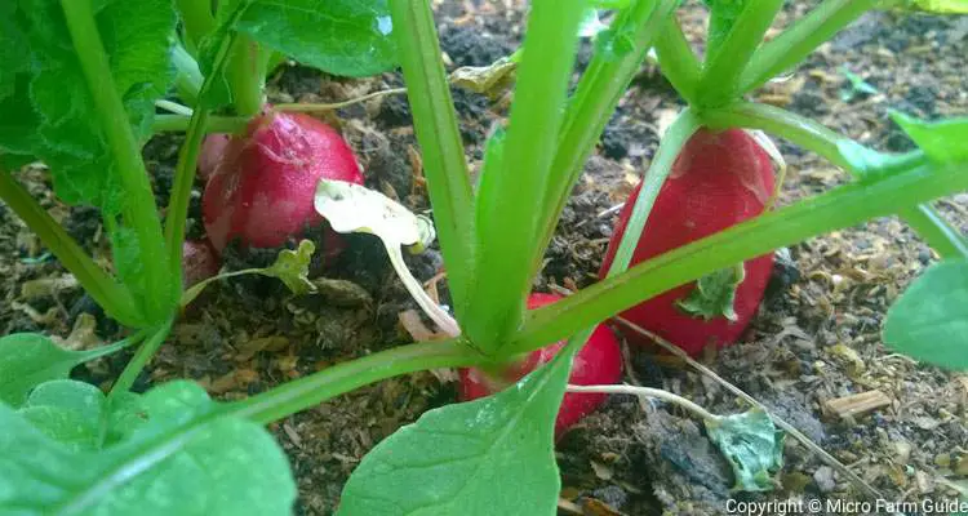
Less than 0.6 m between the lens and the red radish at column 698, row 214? yes
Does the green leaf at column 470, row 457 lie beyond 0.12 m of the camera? yes
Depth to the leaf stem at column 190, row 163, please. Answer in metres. 0.238 m or so.
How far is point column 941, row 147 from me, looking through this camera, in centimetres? Approximately 18.9 cm.
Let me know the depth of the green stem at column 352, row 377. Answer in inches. Somewhere near 8.2 in.
